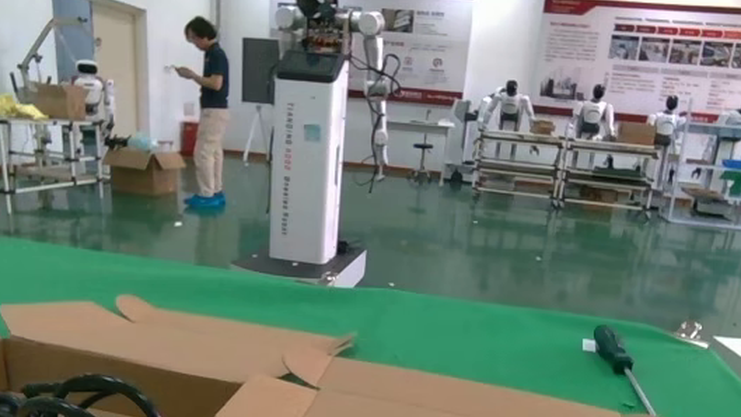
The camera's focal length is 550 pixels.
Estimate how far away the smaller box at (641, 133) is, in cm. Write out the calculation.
Actual size ~ 36.2 cm
Edges: (620, 131), (654, 135)
Size in pixels = sqrt((654 - 620)**2 + (135 - 131)**2) = 34 px
Distance from the camera = focal length * actual size / size in pixels = 550 * 36.2 / 34 = 585.6 cm
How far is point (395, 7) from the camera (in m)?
6.419
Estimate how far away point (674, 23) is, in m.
5.945
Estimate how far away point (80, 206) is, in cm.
465.6
